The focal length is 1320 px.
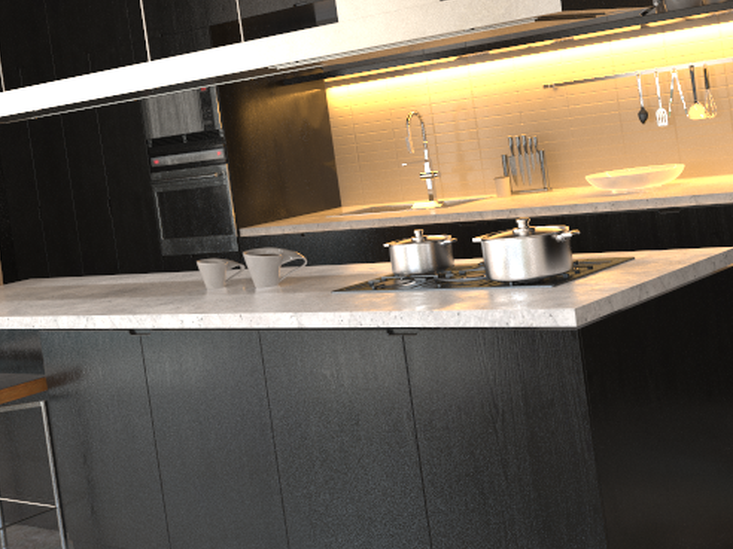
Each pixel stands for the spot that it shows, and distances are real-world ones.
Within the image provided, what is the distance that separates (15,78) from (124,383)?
4.99 m

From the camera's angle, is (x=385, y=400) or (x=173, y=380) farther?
(x=173, y=380)

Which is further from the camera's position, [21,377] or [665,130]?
[665,130]

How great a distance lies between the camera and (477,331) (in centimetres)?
356

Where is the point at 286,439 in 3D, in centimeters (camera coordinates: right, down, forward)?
(-24, 50, 406)

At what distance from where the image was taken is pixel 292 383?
13.1 ft

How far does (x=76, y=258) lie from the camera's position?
8.79 m

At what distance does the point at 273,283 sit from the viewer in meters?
4.68

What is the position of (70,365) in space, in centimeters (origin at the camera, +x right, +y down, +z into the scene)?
(-105, 32, 464)

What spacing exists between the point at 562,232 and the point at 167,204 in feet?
15.3

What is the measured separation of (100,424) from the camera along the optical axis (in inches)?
181

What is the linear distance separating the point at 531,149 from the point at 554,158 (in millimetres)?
162

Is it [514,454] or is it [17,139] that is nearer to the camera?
[514,454]

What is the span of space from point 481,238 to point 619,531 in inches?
36.7

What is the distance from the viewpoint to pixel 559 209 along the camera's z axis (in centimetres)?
653

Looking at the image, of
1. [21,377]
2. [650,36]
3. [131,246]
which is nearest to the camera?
[21,377]

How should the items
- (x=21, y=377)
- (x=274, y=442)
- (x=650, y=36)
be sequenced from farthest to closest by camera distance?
1. (x=650, y=36)
2. (x=21, y=377)
3. (x=274, y=442)

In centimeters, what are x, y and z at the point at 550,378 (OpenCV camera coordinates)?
(46, 26, 345)

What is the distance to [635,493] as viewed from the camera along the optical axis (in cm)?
357

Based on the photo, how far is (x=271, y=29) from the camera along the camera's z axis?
26.7 ft

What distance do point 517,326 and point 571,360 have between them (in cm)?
17

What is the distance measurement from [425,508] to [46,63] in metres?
5.77

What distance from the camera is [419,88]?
26.6ft
